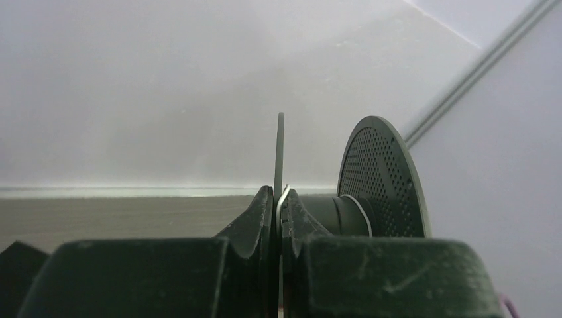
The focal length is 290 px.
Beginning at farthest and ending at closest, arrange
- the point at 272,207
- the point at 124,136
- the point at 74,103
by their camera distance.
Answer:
the point at 124,136, the point at 74,103, the point at 272,207

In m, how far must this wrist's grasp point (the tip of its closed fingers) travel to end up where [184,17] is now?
0.410

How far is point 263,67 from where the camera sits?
1.841 feet

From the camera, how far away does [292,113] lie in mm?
680

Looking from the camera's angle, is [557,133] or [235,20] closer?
[235,20]

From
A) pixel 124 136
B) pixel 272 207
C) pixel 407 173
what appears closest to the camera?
pixel 272 207

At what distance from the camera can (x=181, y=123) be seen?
0.591m

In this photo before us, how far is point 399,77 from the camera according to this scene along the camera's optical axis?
714mm

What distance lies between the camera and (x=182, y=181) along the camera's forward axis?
722 millimetres

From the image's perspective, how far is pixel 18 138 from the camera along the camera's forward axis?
495 mm

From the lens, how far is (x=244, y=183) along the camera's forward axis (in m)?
0.815

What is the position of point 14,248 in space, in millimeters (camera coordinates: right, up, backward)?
(-455, -149, -485)

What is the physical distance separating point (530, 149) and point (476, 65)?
256mm

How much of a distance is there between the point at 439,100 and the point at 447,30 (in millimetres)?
239

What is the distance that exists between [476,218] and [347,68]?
1.780 ft

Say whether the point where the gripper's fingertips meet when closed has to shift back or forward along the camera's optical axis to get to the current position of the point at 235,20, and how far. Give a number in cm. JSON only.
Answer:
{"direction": "forward", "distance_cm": 32.6}

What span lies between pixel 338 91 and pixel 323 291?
683 millimetres

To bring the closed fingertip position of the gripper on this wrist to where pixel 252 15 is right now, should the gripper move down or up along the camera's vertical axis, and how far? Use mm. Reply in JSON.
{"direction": "up", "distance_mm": 262}

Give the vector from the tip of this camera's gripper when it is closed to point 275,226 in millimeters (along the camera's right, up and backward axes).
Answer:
(1, -5, 52)

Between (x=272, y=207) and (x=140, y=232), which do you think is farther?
(x=140, y=232)

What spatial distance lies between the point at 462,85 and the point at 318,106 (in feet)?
1.464

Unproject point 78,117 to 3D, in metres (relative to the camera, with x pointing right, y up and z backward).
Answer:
(-0.359, 0.077, -0.503)

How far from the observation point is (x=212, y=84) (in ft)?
1.801

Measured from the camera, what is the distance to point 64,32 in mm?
405

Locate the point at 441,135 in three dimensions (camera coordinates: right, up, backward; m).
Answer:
(0.487, 0.077, -0.861)

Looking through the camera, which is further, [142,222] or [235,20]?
[142,222]

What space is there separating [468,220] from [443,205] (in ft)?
0.252
